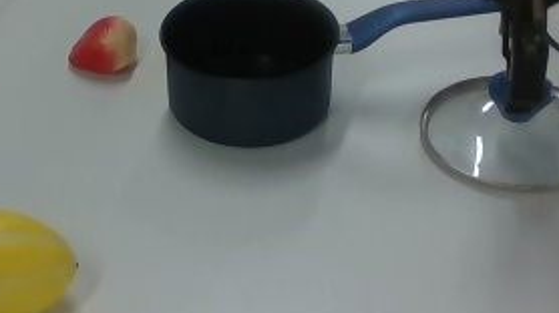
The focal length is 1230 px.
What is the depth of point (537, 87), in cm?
99.9
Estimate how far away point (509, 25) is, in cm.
102.0
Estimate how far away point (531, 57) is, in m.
0.979
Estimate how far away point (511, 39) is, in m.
1.026
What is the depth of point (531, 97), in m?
1.011
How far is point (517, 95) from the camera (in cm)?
100.8
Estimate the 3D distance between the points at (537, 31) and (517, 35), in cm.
1.6
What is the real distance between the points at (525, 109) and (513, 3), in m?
0.112
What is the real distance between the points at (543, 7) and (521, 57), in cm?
4.3
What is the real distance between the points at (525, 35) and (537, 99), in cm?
5.6
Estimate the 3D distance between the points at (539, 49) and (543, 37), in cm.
4.3
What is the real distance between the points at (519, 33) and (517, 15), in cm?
1.8
